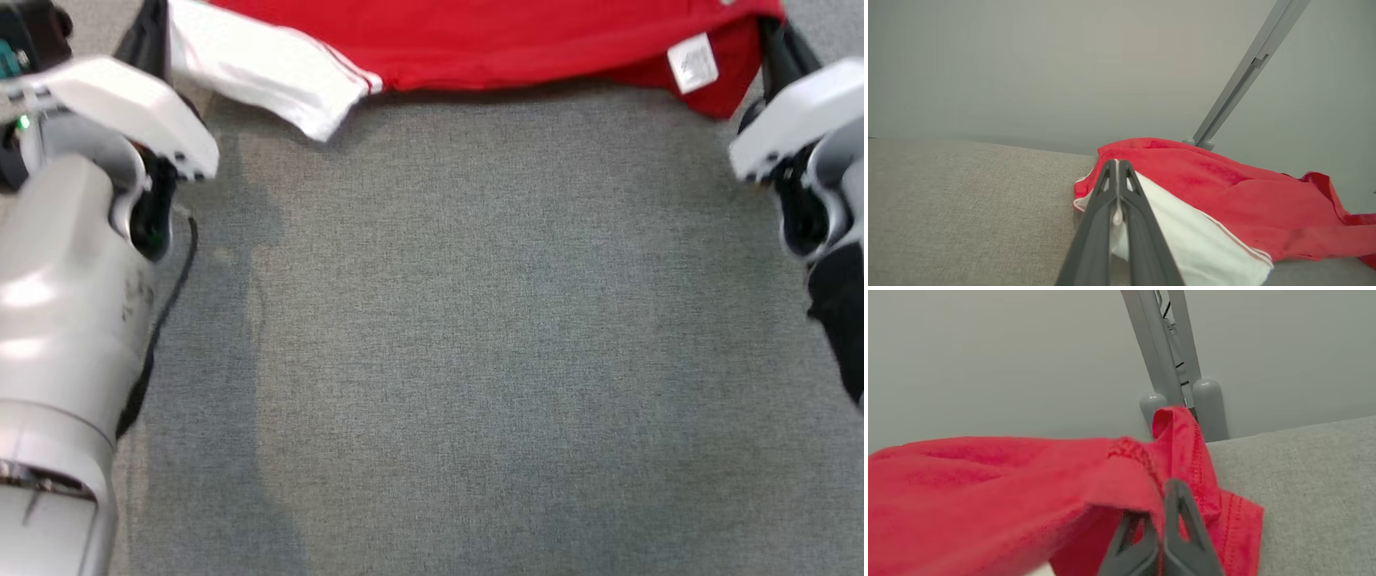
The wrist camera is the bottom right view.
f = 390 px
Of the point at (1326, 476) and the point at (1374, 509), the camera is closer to the point at (1374, 509).
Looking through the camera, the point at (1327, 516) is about 17.3 centimetres away.
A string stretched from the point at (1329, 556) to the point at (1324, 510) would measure 2.6 centimetres.
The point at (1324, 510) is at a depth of 17.6 centimetres.
